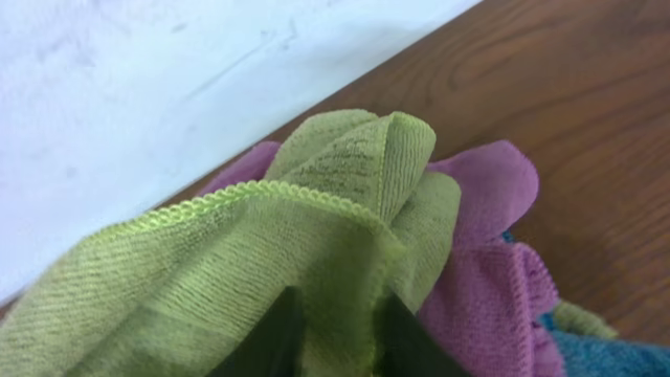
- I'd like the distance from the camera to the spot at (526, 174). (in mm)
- About 189 millimetres.
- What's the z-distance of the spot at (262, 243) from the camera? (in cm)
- About 10.5 centimetres from the camera.
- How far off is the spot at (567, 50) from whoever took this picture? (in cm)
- I'd estimate 24.5 centimetres.
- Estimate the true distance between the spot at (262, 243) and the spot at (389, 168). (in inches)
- About 2.5 inches apart.
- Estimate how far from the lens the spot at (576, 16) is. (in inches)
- Approximately 10.1 inches.
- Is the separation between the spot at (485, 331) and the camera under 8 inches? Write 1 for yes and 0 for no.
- 1
